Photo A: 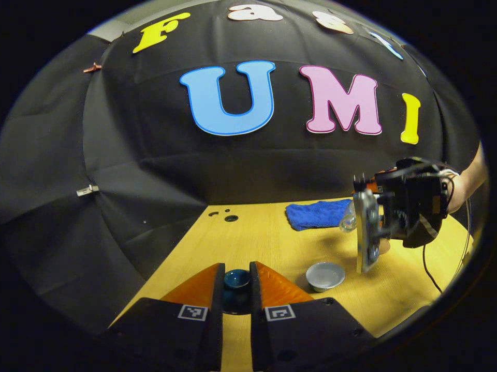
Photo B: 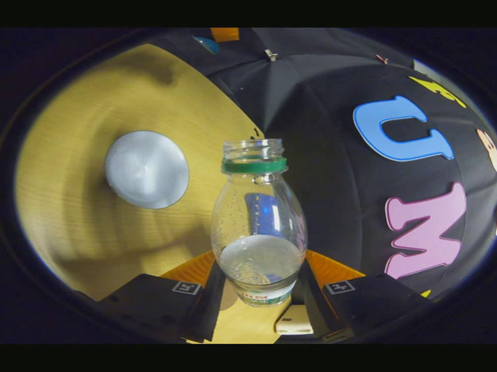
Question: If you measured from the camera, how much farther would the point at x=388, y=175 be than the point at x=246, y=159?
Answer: 250 millimeters

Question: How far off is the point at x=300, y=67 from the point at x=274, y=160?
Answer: 517 millimeters

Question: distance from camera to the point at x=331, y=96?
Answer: 378 millimeters

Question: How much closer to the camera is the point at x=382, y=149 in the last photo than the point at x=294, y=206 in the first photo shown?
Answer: 276 millimeters

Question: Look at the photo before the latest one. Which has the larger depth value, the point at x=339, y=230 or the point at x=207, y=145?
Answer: the point at x=207, y=145

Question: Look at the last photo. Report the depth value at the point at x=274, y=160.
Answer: 80 millimeters

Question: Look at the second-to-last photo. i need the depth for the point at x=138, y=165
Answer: 593 millimeters

